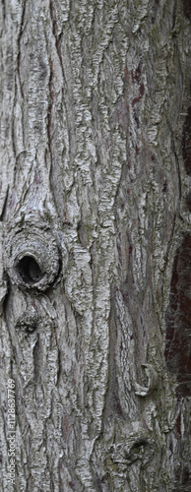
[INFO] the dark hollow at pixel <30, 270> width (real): 2.6 cm
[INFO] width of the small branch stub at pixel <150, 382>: 2.7 cm
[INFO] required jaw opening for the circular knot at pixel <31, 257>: 6.4 cm
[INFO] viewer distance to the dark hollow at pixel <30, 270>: 85.7 cm
